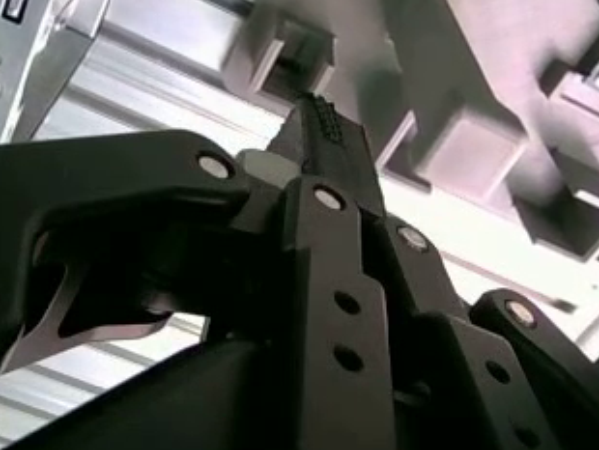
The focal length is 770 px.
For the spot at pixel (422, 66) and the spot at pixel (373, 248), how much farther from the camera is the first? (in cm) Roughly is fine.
It's 17 centimeters deeper.

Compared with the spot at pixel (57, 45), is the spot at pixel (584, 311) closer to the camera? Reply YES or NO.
NO

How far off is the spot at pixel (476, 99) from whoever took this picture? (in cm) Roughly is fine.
Maybe 24 centimeters.

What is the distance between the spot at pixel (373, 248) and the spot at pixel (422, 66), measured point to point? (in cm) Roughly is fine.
It comes to 19 centimeters.

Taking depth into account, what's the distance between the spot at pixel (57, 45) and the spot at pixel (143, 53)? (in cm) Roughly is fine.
The distance is about 5 centimeters.

